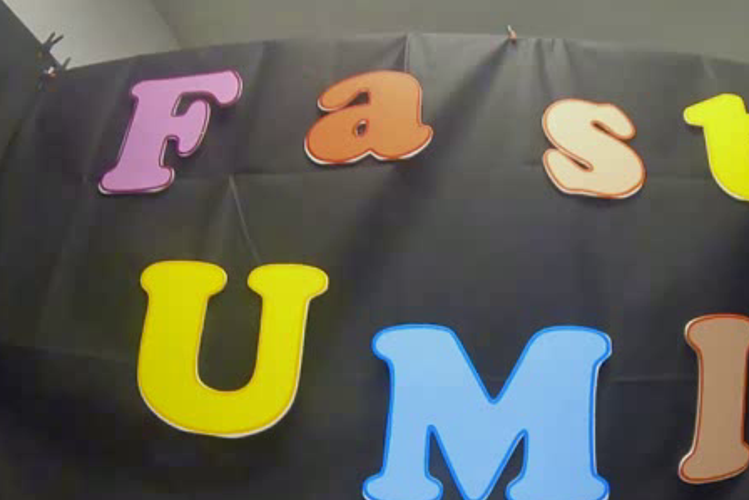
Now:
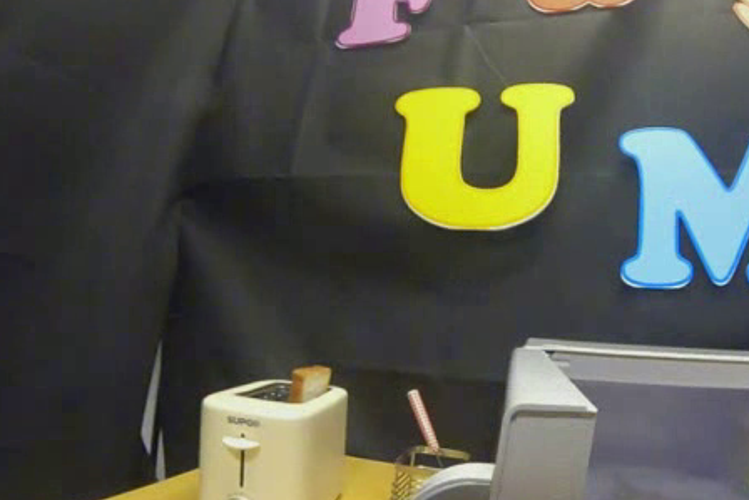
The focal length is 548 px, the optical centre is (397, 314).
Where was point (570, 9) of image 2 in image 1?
[348, 160]
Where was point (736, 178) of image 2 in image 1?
[504, 386]
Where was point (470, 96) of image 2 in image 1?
[217, 275]
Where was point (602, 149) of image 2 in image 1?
[357, 345]
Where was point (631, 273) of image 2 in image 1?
[373, 491]
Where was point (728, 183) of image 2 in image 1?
[493, 392]
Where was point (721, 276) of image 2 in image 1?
[475, 496]
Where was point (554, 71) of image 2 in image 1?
[314, 244]
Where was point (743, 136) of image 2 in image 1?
[521, 332]
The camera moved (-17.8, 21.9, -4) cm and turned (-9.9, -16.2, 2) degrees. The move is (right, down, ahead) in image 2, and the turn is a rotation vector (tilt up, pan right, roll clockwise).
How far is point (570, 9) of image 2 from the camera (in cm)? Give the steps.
In image 1: (348, 160)
Lens distortion: too large to triangulate
Depth by eye ~ 85.6 cm
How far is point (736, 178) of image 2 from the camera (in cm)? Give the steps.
In image 1: (504, 386)
Lens distortion: too large to triangulate
Depth by eye ~ 72.2 cm
